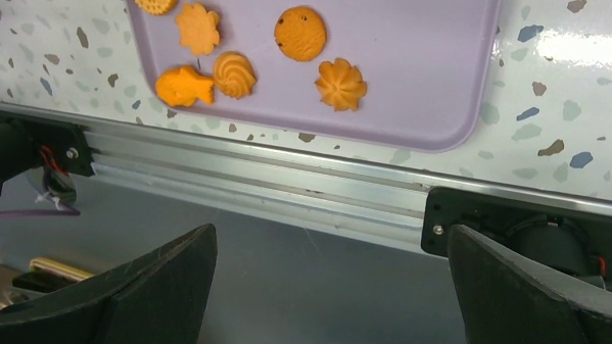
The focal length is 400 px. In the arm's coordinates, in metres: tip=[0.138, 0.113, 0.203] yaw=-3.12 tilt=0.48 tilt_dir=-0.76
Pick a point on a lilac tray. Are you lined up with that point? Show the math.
Lilac tray: at (412, 15)
Where the gripper would land: (423, 85)
Offset right in the image ≈ -0.013 m
Offset up in the image ≈ 0.048 m
Image right, in the arm's axes = (cos(yaw), sin(yaw)) = (cos(-3.12), sin(-3.12)) = (-1.000, -0.022)
Image up, in the arm's axes = (-sin(yaw), cos(yaw)) = (0.022, -1.000)
Move = offset right × image right + offset up × image up = -0.013 × (-1.000, -0.022) + 0.048 × (0.022, -1.000) = (0.014, -0.048) m
Target = tip + move = (0.138, 0.113) + (0.014, -0.048) = (0.152, 0.065) m
Distance to move = √(0.014² + (-0.048)²) = 0.050 m
Lined up (within 0.02 m)? 0.050 ≥ 0.02, so no
